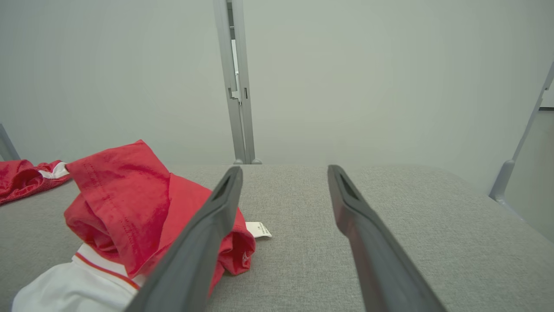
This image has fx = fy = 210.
| depth at the surface at 354,242 (cm) | 8 |
| the surface at 403,119 distance from lens (cm) | 71 |
| the surface at 383,208 distance from lens (cm) | 33 |
| sensor-to-surface at 320,212 distance (cm) | 33 |
| the surface at 98,251 distance from viewpoint (cm) | 22 |
| camera-to-surface at 84,237 distance (cm) | 22 |
